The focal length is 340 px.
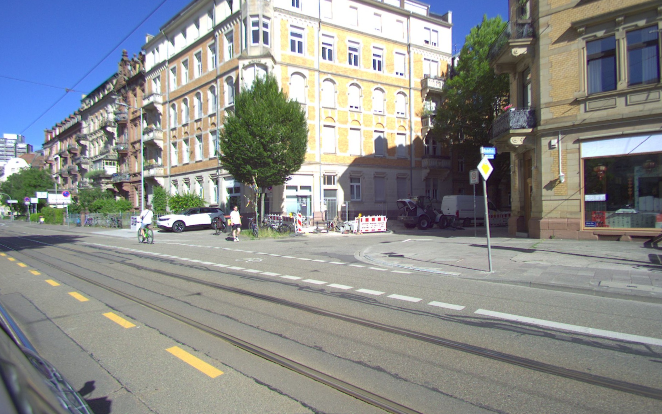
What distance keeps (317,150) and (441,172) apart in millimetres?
13894

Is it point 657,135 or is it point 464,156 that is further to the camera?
point 464,156

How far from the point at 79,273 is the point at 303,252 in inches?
257

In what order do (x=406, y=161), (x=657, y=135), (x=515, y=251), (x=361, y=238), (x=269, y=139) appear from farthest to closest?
(x=406, y=161) > (x=269, y=139) > (x=361, y=238) > (x=657, y=135) > (x=515, y=251)

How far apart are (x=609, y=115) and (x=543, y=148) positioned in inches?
87.5

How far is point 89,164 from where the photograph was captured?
53243 millimetres

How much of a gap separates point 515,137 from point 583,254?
6426 mm

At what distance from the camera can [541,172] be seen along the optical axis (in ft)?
45.4

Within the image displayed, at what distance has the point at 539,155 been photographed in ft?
46.2

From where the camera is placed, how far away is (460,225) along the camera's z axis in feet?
84.8

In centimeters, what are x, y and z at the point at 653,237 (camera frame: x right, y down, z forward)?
(1109, 104, 1166)

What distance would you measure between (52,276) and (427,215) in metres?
22.2

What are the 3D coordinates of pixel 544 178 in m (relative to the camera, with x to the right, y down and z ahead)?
(8.74, -1.05, 13.76)

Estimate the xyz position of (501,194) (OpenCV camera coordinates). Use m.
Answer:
(19.95, -1.25, 39.07)

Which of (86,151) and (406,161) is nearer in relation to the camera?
(406,161)

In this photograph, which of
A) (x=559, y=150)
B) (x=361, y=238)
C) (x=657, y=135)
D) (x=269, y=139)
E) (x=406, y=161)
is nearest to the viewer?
(x=657, y=135)

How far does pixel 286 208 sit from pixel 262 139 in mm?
6733

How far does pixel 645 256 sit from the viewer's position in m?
8.66

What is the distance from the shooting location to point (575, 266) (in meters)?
8.17

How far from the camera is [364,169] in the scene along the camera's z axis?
30575mm

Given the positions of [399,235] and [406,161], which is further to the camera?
[406,161]

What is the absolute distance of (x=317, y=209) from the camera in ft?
92.7

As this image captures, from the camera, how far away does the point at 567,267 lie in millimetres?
7985
